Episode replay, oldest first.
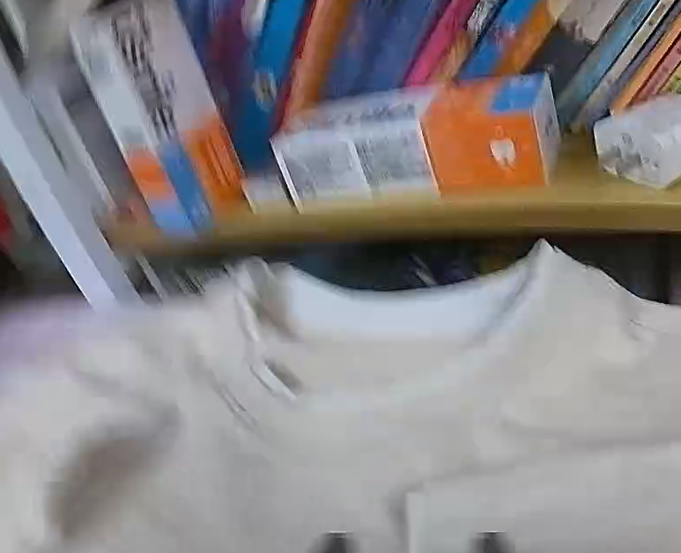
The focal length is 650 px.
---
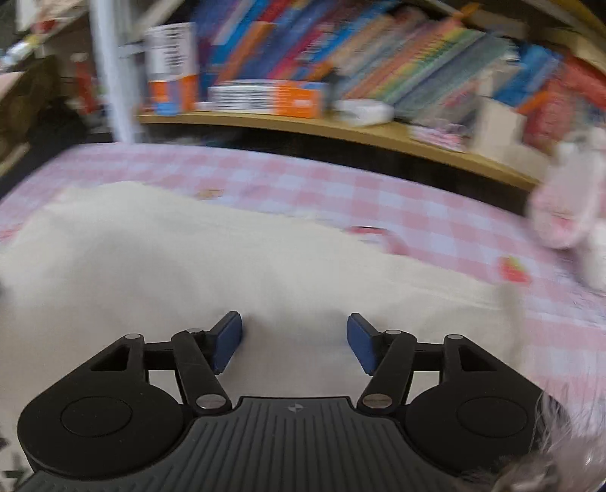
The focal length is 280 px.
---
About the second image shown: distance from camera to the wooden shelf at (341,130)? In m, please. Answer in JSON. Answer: {"estimate_m": 0.313}
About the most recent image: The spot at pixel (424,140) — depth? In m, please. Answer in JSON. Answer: {"estimate_m": 0.298}
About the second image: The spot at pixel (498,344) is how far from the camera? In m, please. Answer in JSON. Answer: {"estimate_m": 0.152}
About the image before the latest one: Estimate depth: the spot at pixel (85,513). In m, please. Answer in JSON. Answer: {"estimate_m": 0.279}
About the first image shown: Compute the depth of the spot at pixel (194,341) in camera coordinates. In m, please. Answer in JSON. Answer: {"estimate_m": 0.362}
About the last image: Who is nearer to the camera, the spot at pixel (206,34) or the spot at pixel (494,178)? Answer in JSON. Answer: {"estimate": "spot at pixel (494,178)"}
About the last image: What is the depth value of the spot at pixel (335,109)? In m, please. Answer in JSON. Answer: {"estimate_m": 0.340}
